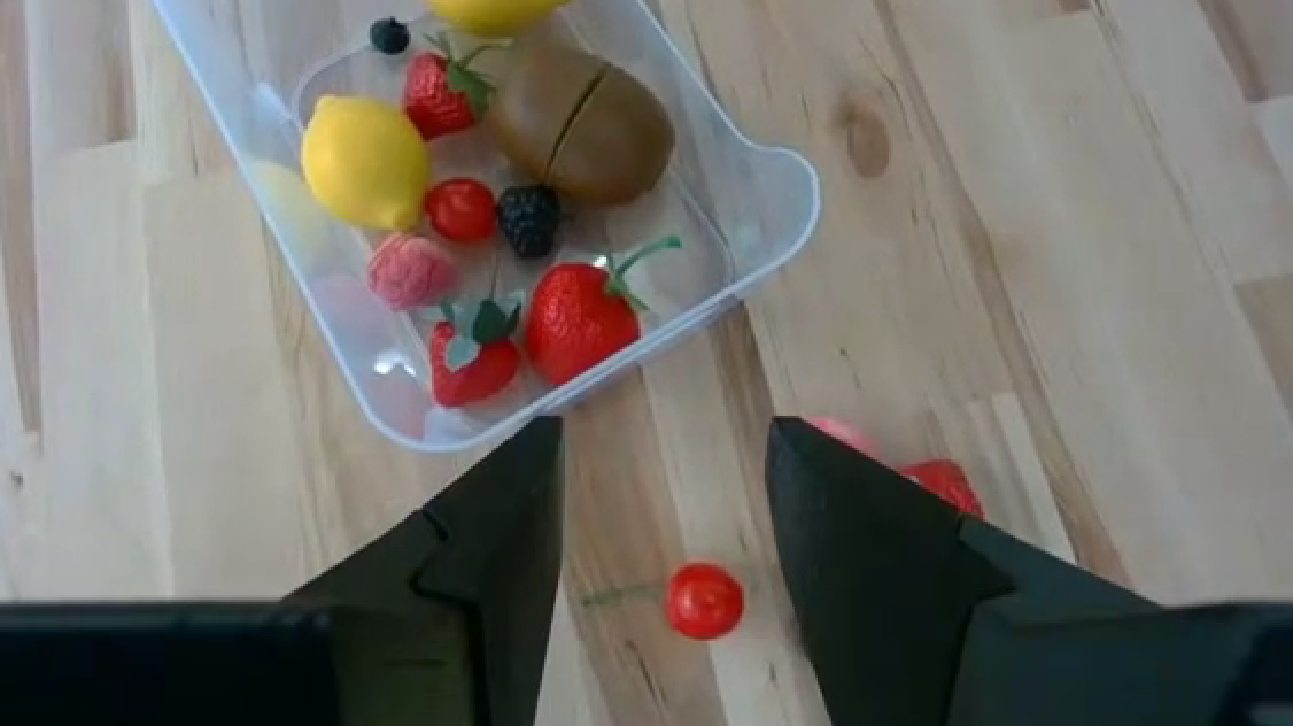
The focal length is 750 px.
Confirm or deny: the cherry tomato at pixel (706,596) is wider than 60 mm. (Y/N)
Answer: N
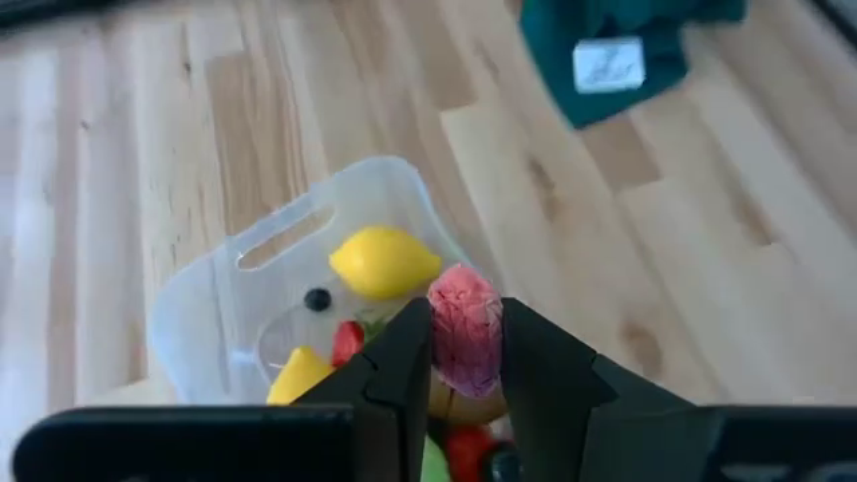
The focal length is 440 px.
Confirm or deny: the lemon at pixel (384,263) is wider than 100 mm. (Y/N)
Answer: N
